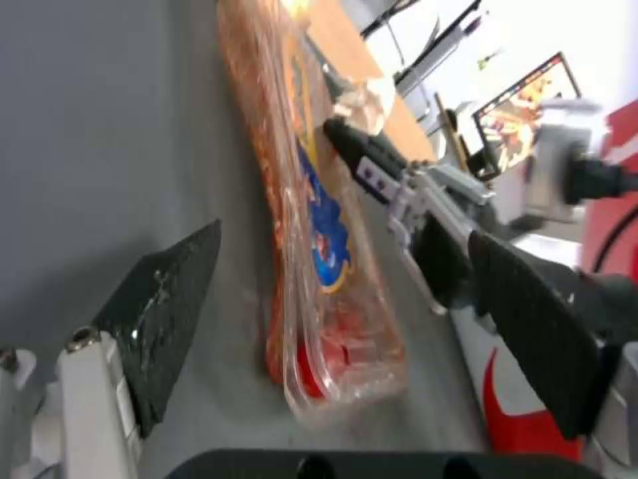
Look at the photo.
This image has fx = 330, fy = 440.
Can you tell how far point (411, 201) is from the camera?
Around 7.6 in
How far is point (20, 333) from where the picture was taken?
Around 3.6 in
Along the viewing direction, how far away is point (512, 309)?
Around 4.0 in
what is distance of point (418, 36) to the camera
Around 99.9 in
Could you work out the distance between point (20, 333) and point (46, 205)?
Around 1.3 in
If I'm looking through this camera, how far away is point (46, 205)?
Around 4.3 in
Give the 3D distance separating point (480, 132) and point (418, 36).
Around 56.0 in
